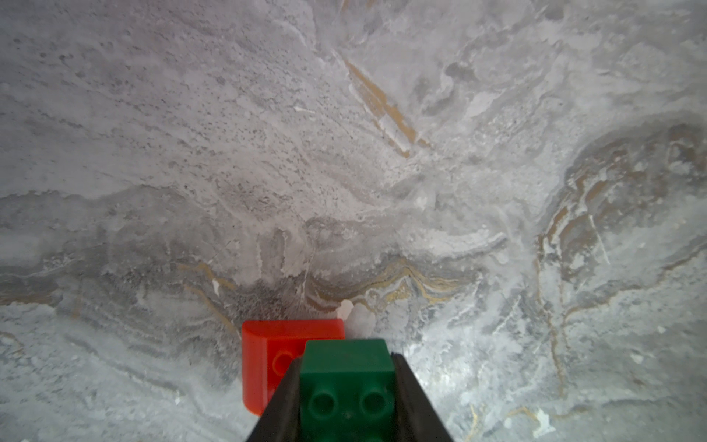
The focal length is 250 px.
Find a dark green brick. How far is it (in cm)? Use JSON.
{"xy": [347, 372], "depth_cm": 7.4}
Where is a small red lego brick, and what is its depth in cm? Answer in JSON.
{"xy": [273, 339], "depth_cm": 9.8}
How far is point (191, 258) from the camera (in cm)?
11.3
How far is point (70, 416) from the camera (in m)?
0.112
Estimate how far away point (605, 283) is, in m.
0.125
